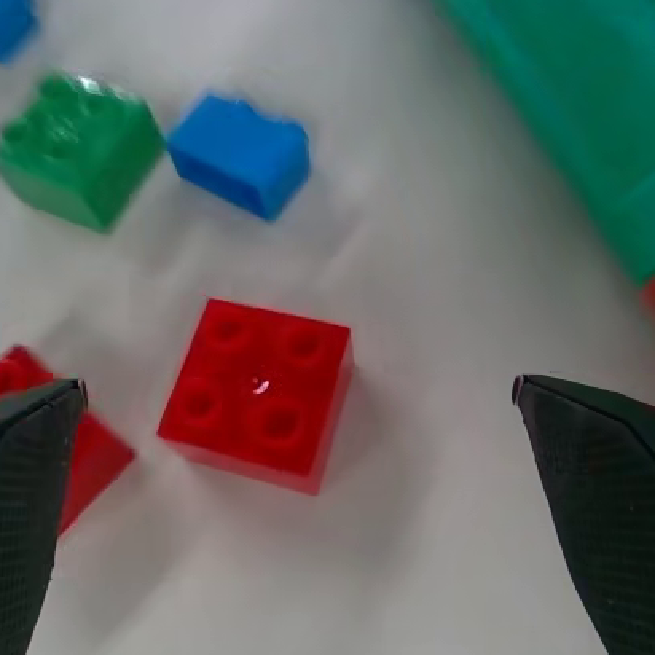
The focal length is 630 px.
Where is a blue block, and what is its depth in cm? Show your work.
Position in the image: (247, 156)
Endpoints: (181, 122), (303, 182)
Apparent span = √((303 − 181)² + (182 − 122)²) = 136 px
Physical span ≈ 3.5 cm
Depth = focal length × physical span / apparent span = 630 × 3.5 / 136 = 16.2 cm
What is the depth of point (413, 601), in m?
0.126
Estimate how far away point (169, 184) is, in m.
0.179
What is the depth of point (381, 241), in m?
0.161
